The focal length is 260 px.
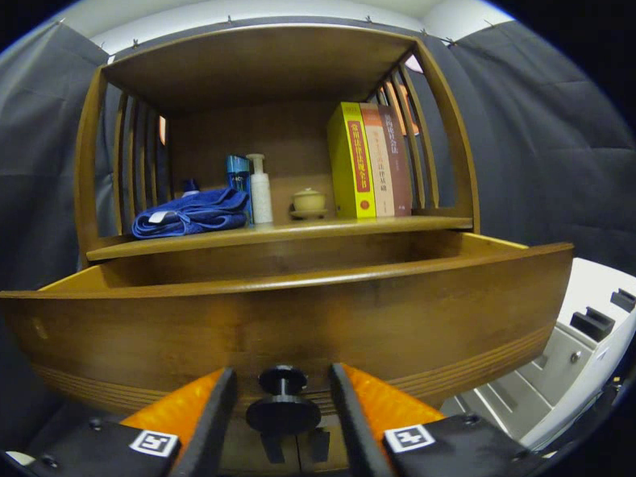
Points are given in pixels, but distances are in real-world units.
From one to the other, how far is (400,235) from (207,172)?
0.506 m

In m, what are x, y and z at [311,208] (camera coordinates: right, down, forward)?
(-0.013, -0.077, 0.579)

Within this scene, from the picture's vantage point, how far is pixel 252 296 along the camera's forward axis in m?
0.133

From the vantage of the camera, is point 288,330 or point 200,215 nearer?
point 288,330

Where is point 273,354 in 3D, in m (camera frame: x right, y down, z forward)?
(-0.025, 0.077, 0.139)

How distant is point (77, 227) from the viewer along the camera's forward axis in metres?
0.262

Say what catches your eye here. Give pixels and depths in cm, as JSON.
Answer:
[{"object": "small lidded cup", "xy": [309, 202], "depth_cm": 57.5}, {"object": "countertop", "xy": [388, 225], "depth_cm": 32.1}, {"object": "white pump bottle", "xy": [259, 191], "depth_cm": 59.5}, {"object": "dark round knob", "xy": [283, 404], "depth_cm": 10.7}, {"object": "folded blue towel", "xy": [191, 213], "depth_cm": 37.7}]

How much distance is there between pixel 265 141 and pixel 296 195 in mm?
217

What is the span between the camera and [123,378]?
4.97 inches

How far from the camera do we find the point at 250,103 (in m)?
0.619

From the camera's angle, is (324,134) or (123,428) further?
(324,134)

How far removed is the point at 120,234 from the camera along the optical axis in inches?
14.66

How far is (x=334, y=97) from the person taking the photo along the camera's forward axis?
0.642m

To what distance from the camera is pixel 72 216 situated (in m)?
0.615

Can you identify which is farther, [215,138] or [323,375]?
[215,138]

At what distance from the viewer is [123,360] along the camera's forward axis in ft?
0.411

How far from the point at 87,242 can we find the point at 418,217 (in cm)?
51.1

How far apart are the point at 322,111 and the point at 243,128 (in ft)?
0.734
